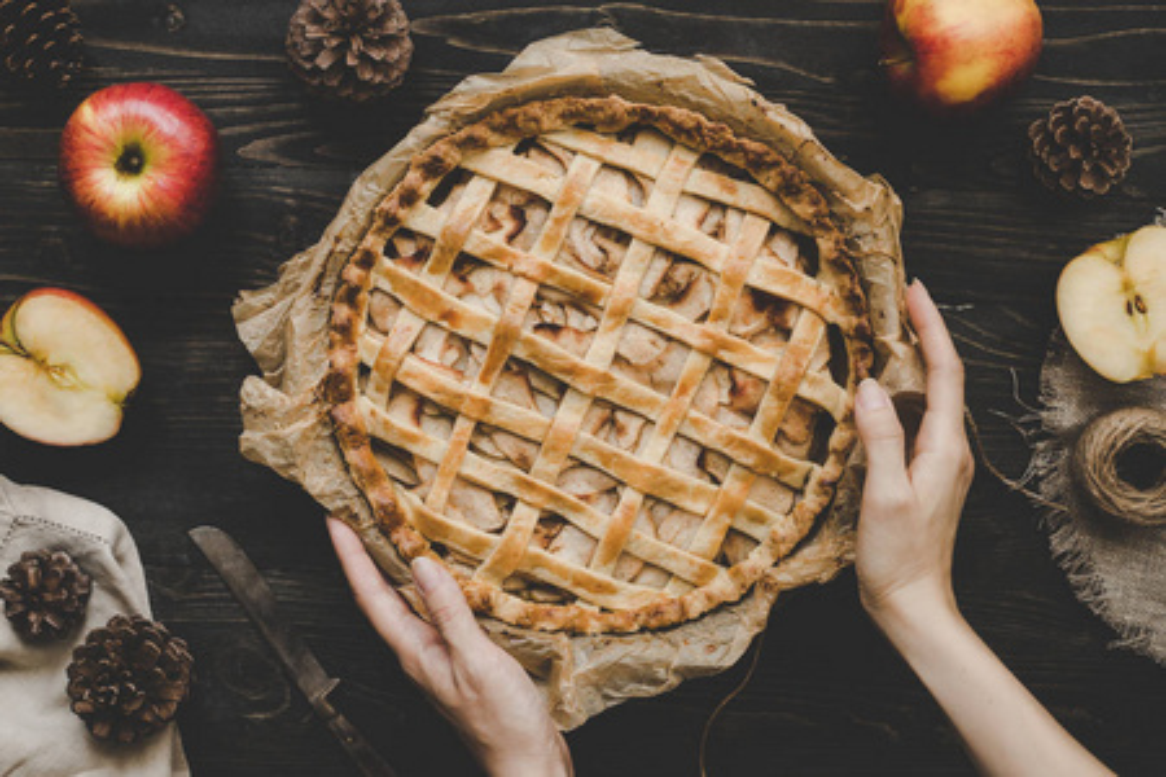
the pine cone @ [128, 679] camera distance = 23.0 in
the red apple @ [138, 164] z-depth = 22.9 in
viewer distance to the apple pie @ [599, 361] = 21.9 in
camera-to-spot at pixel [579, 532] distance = 22.5 in
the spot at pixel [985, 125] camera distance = 24.8 in
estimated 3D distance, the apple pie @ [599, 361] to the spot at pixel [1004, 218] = 9.5 in
